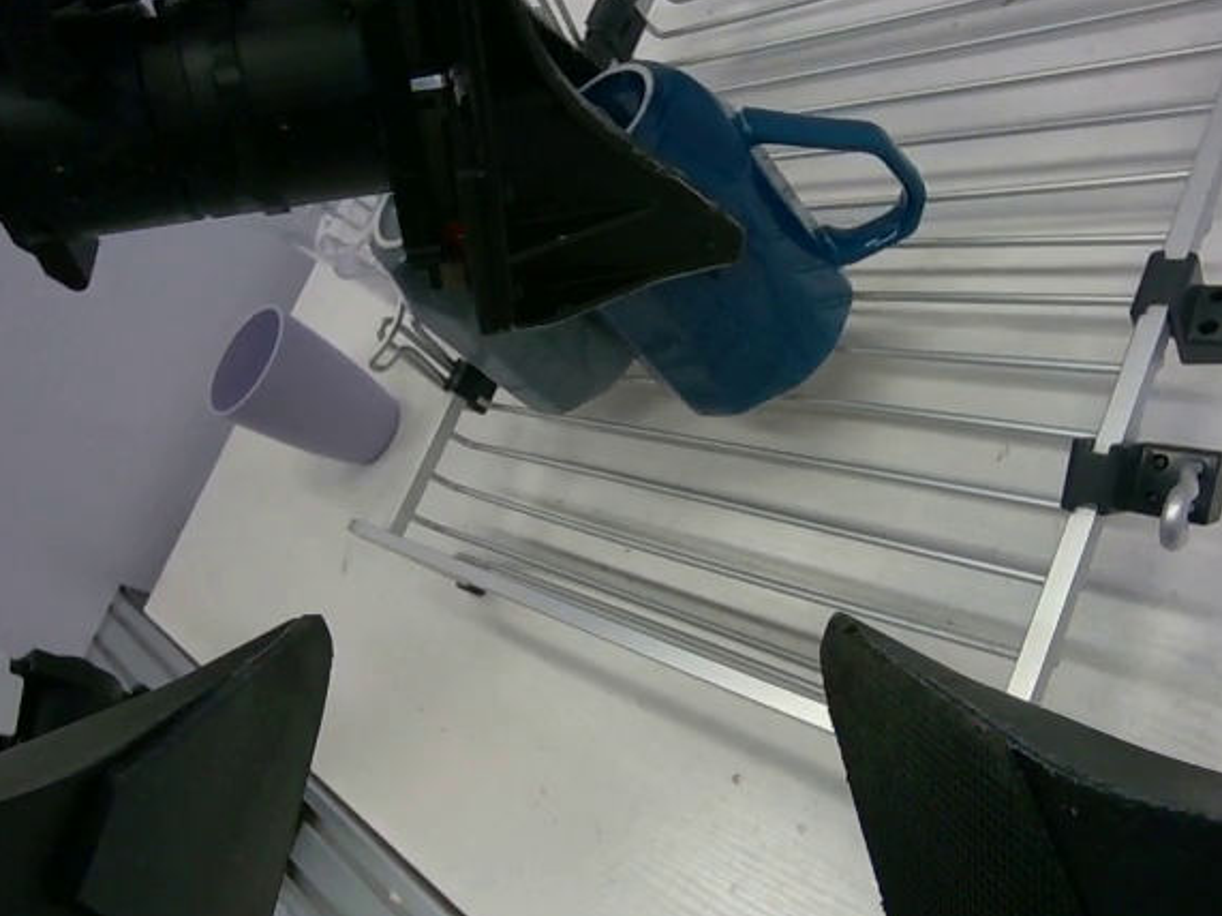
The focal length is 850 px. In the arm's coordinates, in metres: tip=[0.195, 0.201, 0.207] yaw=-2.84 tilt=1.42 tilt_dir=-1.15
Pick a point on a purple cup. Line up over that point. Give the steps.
Purple cup: pixel (287, 384)
Going straight down, the gripper lands at: (939, 788)
Error right in the picture ≈ -0.304 m
Error up in the picture ≈ 0.258 m
Picture right, in the arm's axes = (cos(yaw), sin(yaw)) = (cos(-2.84), sin(-2.84)) = (-0.955, -0.297)
Picture up, in the arm's axes = (-sin(yaw), cos(yaw)) = (0.297, -0.955)
Move = error right · picture right + error up · picture up = -0.304 · (-0.955, -0.297) + 0.258 · (0.297, -0.955) = (0.367, -0.156) m
New position = tip + move = (0.195, 0.201) + (0.367, -0.156) = (0.562, 0.045) m
Distance to move = √(0.367² + (-0.156)²) = 0.399 m
Lined up before moving (within 0.02 m)? 0.399 ≥ 0.02, so no
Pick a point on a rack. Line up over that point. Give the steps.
Rack: pixel (1066, 118)
Going straight down, the gripper lands at: (939, 788)
Error right in the picture ≈ 0.107 m
Error up in the picture ≈ 0.255 m
Picture right, in the arm's axes = (cos(yaw), sin(yaw)) = (cos(-2.84), sin(-2.84)) = (-0.955, -0.297)
Picture up, in the arm's axes = (-sin(yaw), cos(yaw)) = (0.297, -0.955)
Move = error right · picture right + error up · picture up = 0.107 · (-0.955, -0.297) + 0.255 · (0.297, -0.955) = (-0.026, -0.275) m
New position = tip + move = (0.195, 0.201) + (-0.026, -0.275) = (0.169, -0.074) m
Distance to move = √((-0.026)² + (-0.275)²) = 0.276 m
Lined up before moving (within 0.02 m)? 0.276 ≥ 0.02, so no
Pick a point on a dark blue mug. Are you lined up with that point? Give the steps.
Dark blue mug: pixel (739, 332)
Going straight down, the gripper lands at: (939, 788)
Error right in the picture ≈ -0.006 m
Error up in the picture ≈ 0.134 m
Picture right, in the arm's axes = (cos(yaw), sin(yaw)) = (cos(-2.84), sin(-2.84)) = (-0.955, -0.297)
Picture up, in the arm's axes = (-sin(yaw), cos(yaw)) = (0.297, -0.955)
Move = error right · picture right + error up · picture up = -0.006 · (-0.955, -0.297) + 0.134 · (0.297, -0.955) = (0.046, -0.126) m
New position = tip + move = (0.195, 0.201) + (0.046, -0.126) = (0.241, 0.075) m
Distance to move = √(0.046² + (-0.126)²) = 0.134 m
Lined up (within 0.02 m)? 0.134 ≥ 0.02, so no
